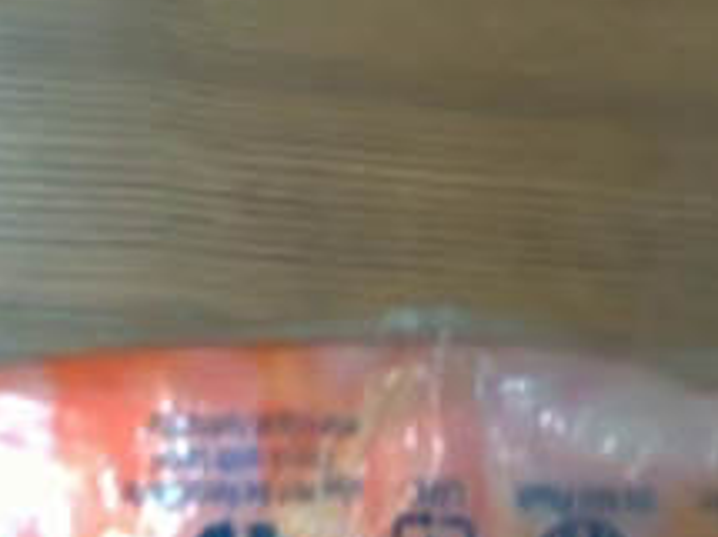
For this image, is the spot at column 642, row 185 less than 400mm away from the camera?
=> Yes
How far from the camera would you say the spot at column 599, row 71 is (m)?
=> 0.213
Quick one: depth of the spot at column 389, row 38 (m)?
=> 0.213
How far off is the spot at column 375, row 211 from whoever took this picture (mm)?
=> 211
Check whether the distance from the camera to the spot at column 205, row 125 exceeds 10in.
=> No
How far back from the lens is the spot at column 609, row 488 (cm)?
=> 5.2
